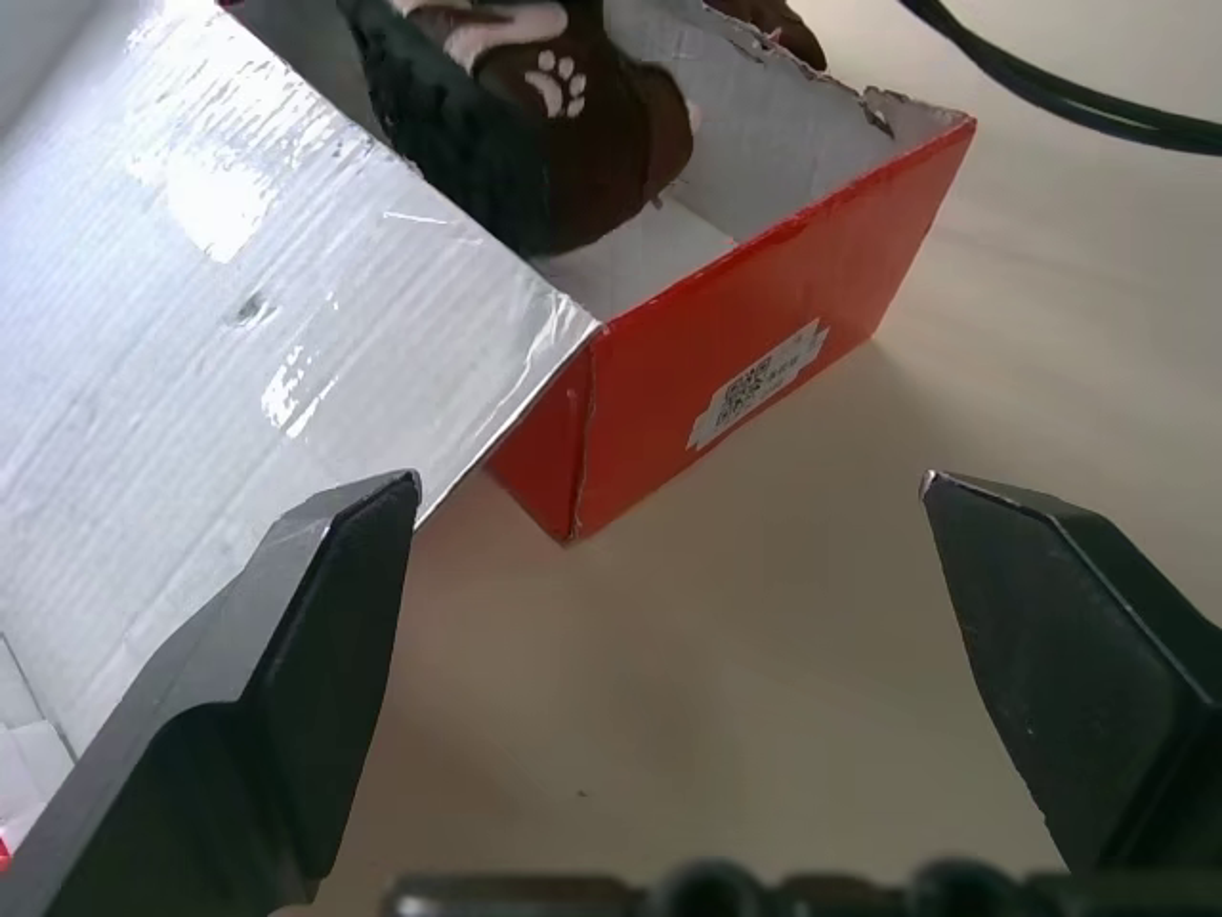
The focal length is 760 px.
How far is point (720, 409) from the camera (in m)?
0.174
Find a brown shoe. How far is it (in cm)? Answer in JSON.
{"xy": [527, 119], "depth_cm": 15.8}
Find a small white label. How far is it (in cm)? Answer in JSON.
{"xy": [778, 367], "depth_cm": 18.1}
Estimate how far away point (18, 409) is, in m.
0.145
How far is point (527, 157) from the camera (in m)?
0.162
